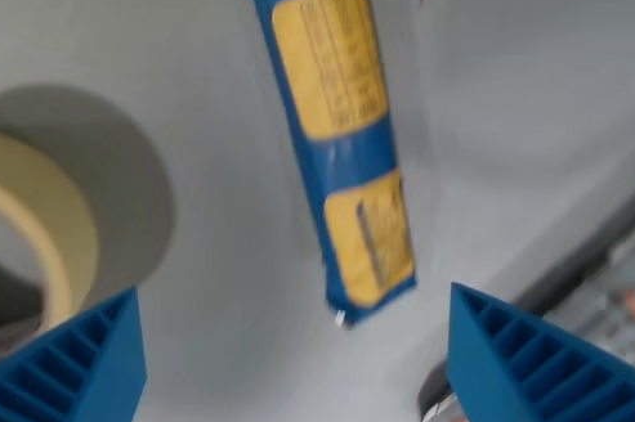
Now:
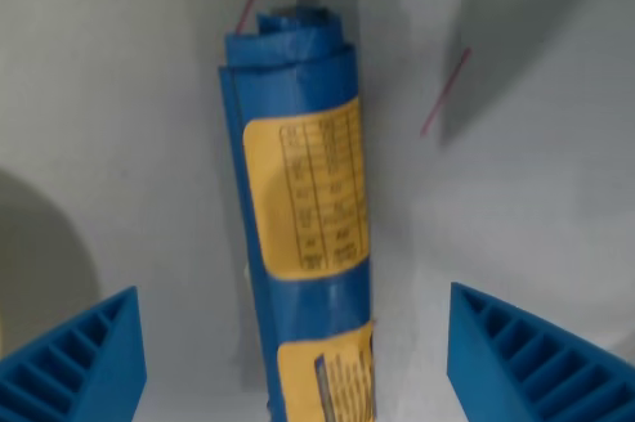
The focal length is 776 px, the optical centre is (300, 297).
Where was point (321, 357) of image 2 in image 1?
[360, 203]
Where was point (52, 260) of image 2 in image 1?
[130, 163]
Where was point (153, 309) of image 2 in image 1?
[217, 195]
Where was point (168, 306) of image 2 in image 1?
[228, 191]
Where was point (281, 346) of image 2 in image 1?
[326, 200]
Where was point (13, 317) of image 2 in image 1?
[104, 218]
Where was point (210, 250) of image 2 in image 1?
[257, 135]
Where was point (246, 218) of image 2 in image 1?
[283, 92]
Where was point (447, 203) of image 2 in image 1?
[450, 64]
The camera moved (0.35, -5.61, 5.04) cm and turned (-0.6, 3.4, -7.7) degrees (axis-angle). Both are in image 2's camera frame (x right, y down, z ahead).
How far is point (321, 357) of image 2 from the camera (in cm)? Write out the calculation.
Match in image 1: (360, 203)
Lens distortion: small
With the camera's turn undone = (360, 203) rotated by (0.6, -3.4, 7.7) degrees = (327, 201)
Disparity in y = 201 - 357 = -156 px
Pixels from centre = 201 - 297 = -96 px
Depth = (focal length * move down - pixels from centre * move ahead) / disparity = (776 * (-5.61) - (-96) * 5.04) / (-156) = (-4353.36 - (-483.84)) / (-156) = -3869.52 / (-156) = 24.8 cm
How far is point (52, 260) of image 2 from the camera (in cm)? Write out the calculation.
Match in image 1: (130, 163)
Lens distortion: small
With the camera's turn undone = (130, 163) rotated by (0.6, -3.4, 7.7) degrees = (101, 128)
Disparity in y = 128 - 260 = -132 px
Pixels from centre = 128 - 297 = -169 px
Depth = (focal length * move down - pixels from centre * move ahead) / disparity = (776 * (-5.61) - (-169) * 5.04) / (-132) = (-4353.36 - (-851.76)) / (-132) = -3501.6 / (-132) = 26.5 cm
